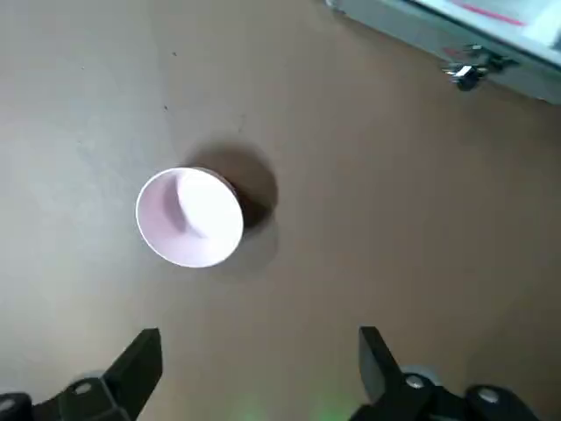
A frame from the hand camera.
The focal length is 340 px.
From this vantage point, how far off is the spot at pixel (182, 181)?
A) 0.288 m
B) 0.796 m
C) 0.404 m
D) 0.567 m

C

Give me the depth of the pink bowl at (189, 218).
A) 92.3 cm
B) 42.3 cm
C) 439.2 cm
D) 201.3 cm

B

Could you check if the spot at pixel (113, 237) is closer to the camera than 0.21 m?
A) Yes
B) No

B

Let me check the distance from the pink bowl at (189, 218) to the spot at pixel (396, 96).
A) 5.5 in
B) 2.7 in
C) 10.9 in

C

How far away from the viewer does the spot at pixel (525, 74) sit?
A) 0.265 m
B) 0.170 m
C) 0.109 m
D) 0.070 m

A

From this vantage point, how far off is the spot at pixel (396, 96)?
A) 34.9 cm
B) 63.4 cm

A

